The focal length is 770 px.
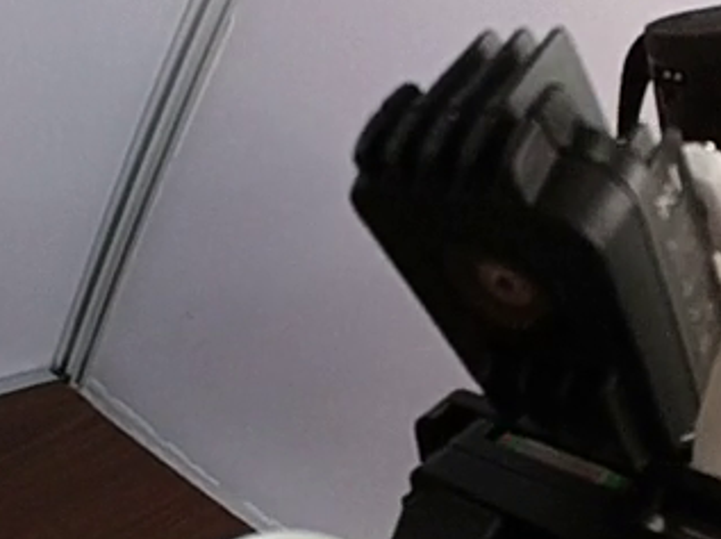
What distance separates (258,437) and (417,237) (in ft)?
2.148

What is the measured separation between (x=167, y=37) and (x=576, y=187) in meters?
0.691

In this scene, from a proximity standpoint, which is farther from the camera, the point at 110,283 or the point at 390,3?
the point at 110,283

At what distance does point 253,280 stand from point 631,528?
2.008ft

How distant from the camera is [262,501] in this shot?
715 millimetres

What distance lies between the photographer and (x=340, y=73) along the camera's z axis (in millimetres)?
671

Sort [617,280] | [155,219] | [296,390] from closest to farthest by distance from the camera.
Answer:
[617,280] < [296,390] < [155,219]

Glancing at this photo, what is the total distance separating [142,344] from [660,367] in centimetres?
72.8

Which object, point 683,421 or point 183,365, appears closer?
point 683,421

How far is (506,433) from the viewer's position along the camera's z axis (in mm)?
149

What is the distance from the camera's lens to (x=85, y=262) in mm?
744

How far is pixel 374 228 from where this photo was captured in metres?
0.095

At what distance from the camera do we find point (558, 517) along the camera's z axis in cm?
12.3

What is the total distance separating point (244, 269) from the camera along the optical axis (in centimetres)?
71.4

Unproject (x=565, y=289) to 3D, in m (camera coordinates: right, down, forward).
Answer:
(0.022, 0.002, 0.079)

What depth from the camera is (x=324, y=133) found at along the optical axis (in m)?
0.678

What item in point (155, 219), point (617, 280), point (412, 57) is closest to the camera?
point (617, 280)

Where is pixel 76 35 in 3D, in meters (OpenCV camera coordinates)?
(-0.232, -0.197, 0.585)

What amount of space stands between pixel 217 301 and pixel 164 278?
6.5 cm

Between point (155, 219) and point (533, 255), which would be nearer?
point (533, 255)

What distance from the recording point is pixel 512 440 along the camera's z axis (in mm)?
145

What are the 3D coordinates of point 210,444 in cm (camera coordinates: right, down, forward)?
(-14.8, 17.4, 73.5)

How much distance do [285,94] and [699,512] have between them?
0.621 metres
